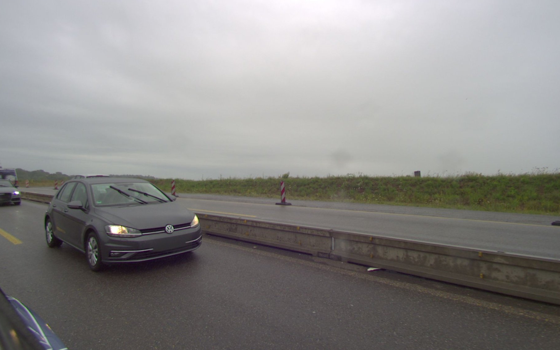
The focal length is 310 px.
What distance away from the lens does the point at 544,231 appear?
783 cm

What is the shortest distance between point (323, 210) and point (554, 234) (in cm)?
751

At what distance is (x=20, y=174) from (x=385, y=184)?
3816 centimetres

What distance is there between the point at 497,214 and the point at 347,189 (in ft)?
38.2

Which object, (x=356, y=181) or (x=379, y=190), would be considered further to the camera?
(x=356, y=181)

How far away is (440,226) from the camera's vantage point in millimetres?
8609

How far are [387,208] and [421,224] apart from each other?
5.32 m

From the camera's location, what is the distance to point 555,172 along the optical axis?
54.0 ft

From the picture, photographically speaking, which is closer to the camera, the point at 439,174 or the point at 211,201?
the point at 211,201

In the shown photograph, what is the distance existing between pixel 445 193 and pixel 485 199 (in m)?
2.24

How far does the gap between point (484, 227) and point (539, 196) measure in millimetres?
10017

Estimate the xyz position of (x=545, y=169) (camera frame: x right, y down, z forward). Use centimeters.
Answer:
(1590, -32, 1850)

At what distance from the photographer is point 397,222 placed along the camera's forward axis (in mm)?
9709

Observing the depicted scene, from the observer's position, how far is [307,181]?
2619cm

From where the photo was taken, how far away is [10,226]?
31.7 ft

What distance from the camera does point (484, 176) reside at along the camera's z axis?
18518 millimetres

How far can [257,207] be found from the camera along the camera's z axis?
50.0 feet

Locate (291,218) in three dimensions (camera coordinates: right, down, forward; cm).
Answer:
(38, 146, 1064)

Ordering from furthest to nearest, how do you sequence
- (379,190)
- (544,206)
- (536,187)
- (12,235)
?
(379,190) → (536,187) → (544,206) → (12,235)

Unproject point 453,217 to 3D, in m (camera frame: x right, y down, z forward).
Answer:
(6.07, 1.43, 10.82)

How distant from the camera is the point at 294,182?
27304 millimetres

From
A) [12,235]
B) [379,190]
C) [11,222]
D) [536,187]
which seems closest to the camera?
[12,235]
